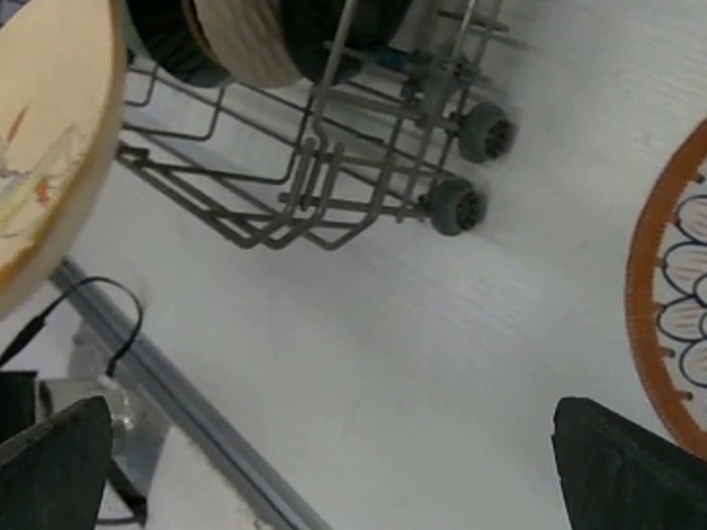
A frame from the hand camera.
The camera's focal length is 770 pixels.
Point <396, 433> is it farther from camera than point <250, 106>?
no
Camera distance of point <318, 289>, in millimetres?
572 mm
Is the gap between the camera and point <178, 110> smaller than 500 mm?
no
